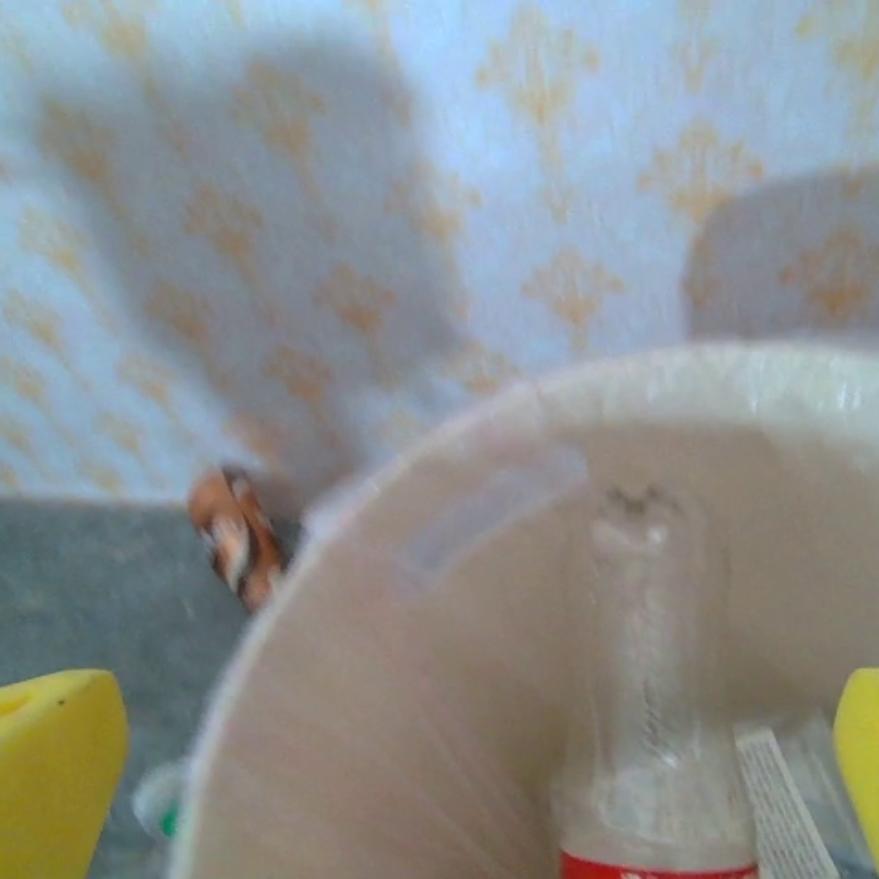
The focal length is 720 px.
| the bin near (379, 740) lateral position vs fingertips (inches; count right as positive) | -1.3 |
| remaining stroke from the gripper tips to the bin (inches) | 3.7 |
